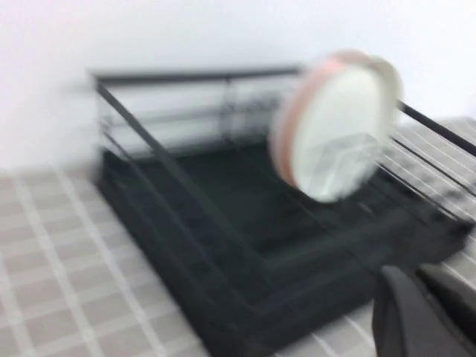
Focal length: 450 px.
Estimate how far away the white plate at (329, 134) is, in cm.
51.4
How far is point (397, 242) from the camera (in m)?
0.543
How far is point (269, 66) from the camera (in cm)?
63.5
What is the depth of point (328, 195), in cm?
58.5
